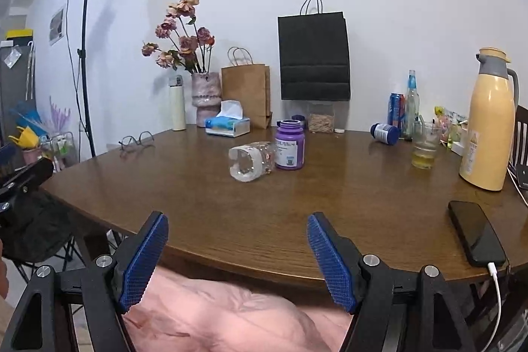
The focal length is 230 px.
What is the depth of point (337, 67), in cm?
70.9
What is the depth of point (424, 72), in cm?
67.6
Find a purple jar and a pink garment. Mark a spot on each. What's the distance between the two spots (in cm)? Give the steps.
Purple jar: at (290, 136), depth ~ 46.9 cm
Pink garment: at (219, 333), depth ~ 17.1 cm
Offset in the image plane ~ 24.1 cm
Depth offset = 46.9 - 17.1 = 29.8 cm
Straight-line distance = sqrt(offset in the image plane**2 + depth offset**2) = sqrt(24.1**2 + 29.8**2) = 38.3 cm
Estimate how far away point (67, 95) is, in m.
1.593
